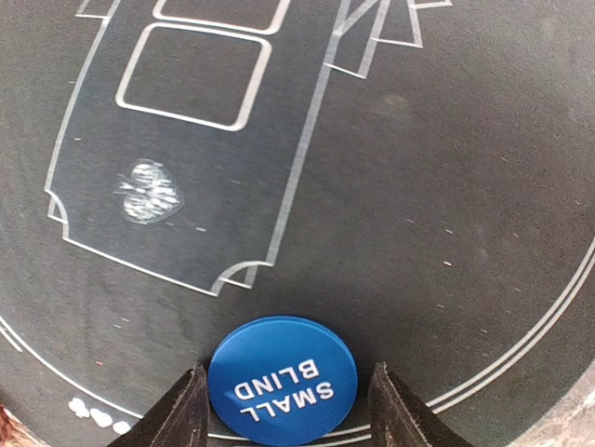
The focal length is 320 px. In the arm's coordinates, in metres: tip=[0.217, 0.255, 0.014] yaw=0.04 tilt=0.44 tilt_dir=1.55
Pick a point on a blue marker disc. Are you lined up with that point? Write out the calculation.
Blue marker disc: pixel (284, 374)
Spot straight below the gripper: (290, 386)
Gap right in the image ~ -0.002 m
Gap up in the image ~ 0.007 m
Image right, in the arm's axes = (cos(yaw), sin(yaw)) = (cos(0.04), sin(0.04)) = (0.999, 0.040)
Image up, in the arm's axes = (-sin(yaw), cos(yaw)) = (-0.040, 0.999)
Move = gap right * image right + gap up * image up = -0.002 * (0.999, 0.040) + 0.007 * (-0.040, 0.999) = (-0.002, 0.007) m
Goal = tip + move = (0.217, 0.255) + (-0.002, 0.007) = (0.215, 0.262) m
Length of the move = sqrt((-0.002)**2 + 0.007**2) = 0.007 m
Lined up (within 0.02 m)? 0.007 < 0.02, so yes
